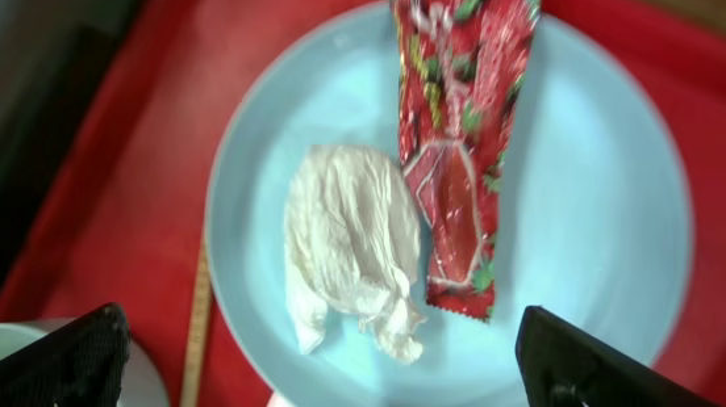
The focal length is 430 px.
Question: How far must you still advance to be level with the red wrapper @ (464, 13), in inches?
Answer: 3.7 in.

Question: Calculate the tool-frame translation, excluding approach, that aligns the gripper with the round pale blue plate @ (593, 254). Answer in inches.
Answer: Right by 4.2 in, down by 1.1 in.

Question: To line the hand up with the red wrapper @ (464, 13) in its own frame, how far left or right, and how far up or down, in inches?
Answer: Right by 2.0 in, up by 2.3 in.

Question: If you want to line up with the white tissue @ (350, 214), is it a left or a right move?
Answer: Right.

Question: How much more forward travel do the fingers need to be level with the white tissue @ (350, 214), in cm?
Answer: 7.0 cm.

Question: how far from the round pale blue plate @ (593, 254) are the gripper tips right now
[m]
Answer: 0.127 m.

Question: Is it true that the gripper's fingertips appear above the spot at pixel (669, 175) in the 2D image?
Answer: No.

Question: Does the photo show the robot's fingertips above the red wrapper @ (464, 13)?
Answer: No.

